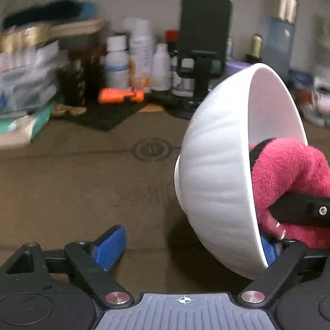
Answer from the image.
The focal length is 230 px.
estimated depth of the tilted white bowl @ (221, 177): 8.4 centimetres.
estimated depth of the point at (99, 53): 33.8 centimetres.
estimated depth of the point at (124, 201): 18.9 centimetres.
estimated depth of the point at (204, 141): 9.2 centimetres.
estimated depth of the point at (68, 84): 29.6 centimetres.
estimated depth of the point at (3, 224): 16.2 centimetres.
